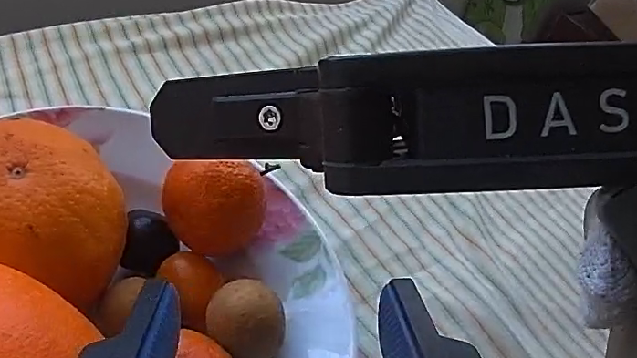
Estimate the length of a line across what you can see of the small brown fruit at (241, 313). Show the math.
Physical size ≈ 2.7 cm
Opposite edges: (216, 291), (280, 347)
Size in the image = √((280 - 216)² + (347 - 291)²) = 85 px
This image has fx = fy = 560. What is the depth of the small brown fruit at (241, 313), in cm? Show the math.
Depth = focal length × physical size / size in the image = 560 × 2.7 / 85 = 17.8 cm
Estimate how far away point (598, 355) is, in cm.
22.3
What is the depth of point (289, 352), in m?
0.176
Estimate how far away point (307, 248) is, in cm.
20.0
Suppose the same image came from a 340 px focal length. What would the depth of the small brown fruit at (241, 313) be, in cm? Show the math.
Depth = focal length × physical size / size in the image = 340 × 2.7 / 85 = 10.8 cm
